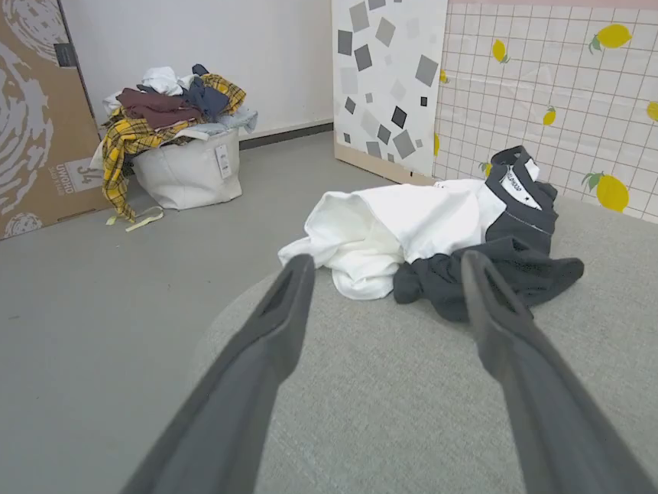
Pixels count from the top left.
Identify the one closer to the camera: the garment located at (x=421, y=229) or the surface at (x=598, y=250). Answer in JSON.
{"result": "garment located at (x=421, y=229)"}
Judging from the image, how far is the surface at (x=491, y=102) from the garment located at (x=421, y=229)? [inches] A rough figure will do. Answer in JSON.
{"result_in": 35}
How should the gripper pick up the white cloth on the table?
Pinch a raised fold from above and lift slowly so it doesn't drag the dark fabric along.
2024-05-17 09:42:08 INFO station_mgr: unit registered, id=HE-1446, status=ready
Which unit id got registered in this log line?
HE-1446
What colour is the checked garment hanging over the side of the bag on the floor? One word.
Yellow
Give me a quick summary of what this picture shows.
A two-fingered gripper faces a rounded grey surface with crumpled white and black fabric on it, with an overflowing bag of clothes on the floor behind.
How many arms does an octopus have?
Eight arms
